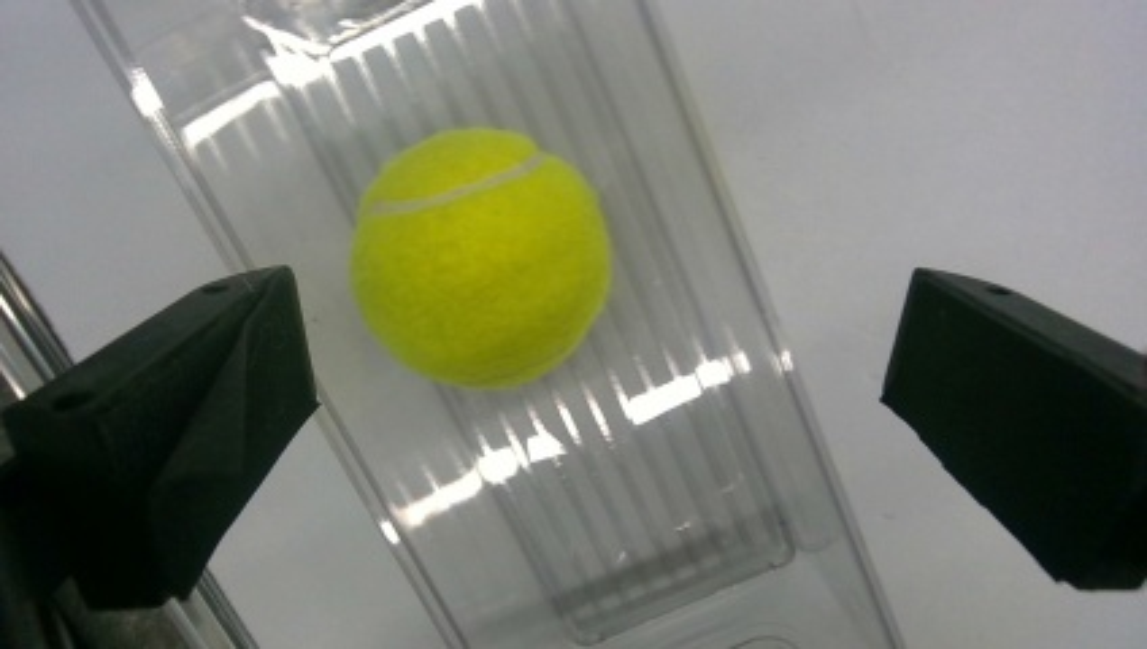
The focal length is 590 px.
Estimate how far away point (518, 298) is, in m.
0.15
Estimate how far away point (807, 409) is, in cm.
20.8
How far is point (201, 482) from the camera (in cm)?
6.4
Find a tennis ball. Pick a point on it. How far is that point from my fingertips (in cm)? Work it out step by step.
Where the fingertips would meet: pixel (599, 299), depth ≈ 10.8 cm
Tennis ball: pixel (480, 252), depth ≈ 14.5 cm
Ahead = object depth − fingertip depth = 14.5 − 10.8 = 3.7 cm
Right of the fingertips ≈ -2.8 cm
Down from the fingertips ≈ -1.3 cm
Straight-line distance = √(ahead² + right² + down²) = √(3.7² + (-2.8)² + (-1.3)²) = 4.8 cm
